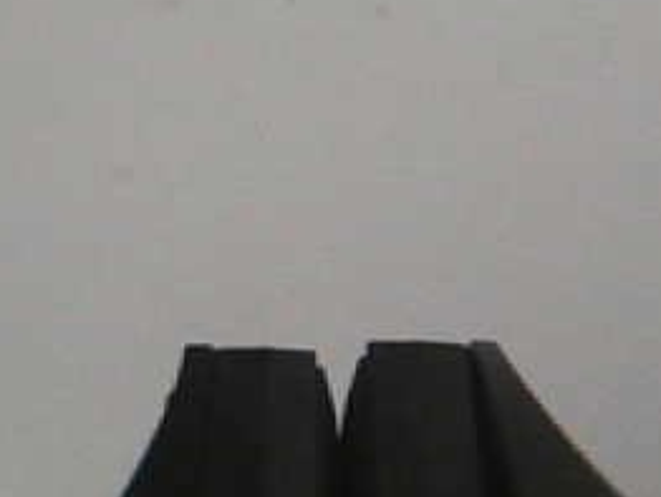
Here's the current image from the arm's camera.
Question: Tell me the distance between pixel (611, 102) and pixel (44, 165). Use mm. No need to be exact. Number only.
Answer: 387

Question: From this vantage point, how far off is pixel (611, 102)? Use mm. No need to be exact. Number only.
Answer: 845

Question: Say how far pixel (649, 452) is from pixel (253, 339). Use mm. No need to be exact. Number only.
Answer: 276

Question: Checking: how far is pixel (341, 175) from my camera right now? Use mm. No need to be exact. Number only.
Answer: 849

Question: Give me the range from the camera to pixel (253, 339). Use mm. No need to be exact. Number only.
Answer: 807

